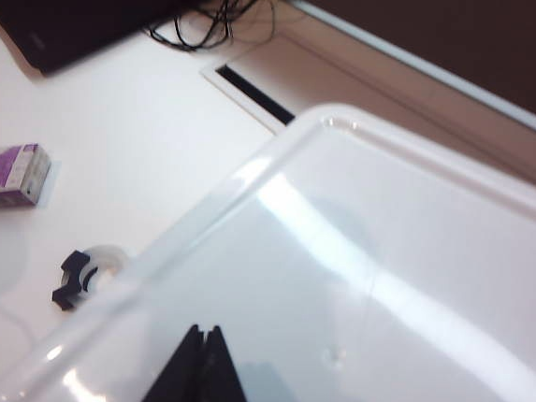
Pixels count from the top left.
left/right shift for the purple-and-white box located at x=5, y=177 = 0.198 m to the left
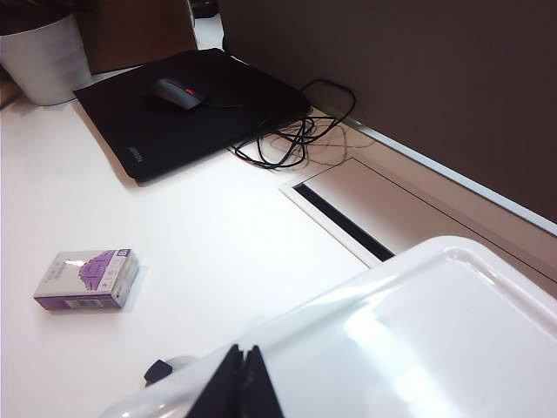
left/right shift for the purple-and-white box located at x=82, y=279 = 0.176 m to the left
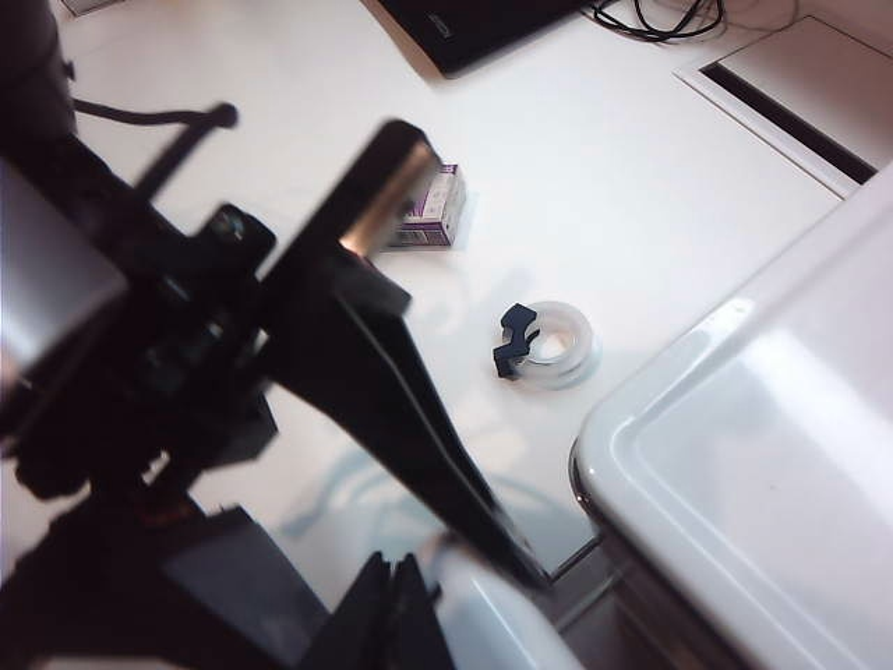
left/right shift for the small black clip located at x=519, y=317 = 0.040 m to the right
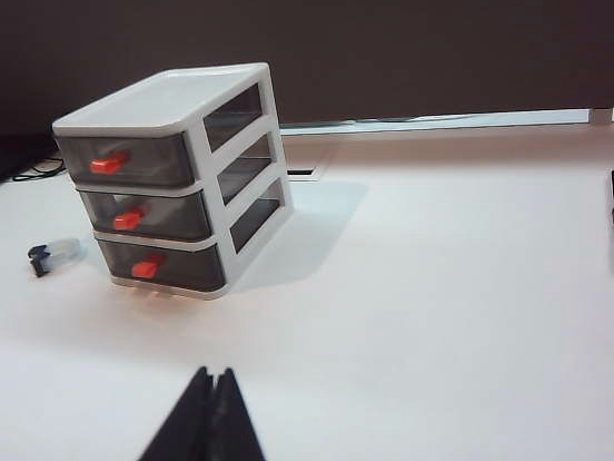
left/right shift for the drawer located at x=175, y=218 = 0.068 m to the left
